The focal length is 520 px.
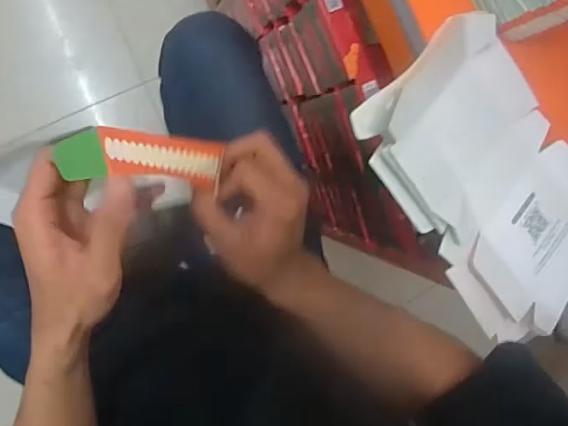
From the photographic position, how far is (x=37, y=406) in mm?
317

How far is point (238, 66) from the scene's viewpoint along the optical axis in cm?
59.1

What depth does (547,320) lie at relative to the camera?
50.1 centimetres

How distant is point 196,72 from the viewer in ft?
1.862

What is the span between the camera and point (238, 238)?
383mm

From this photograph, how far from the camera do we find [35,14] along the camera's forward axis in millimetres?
1110
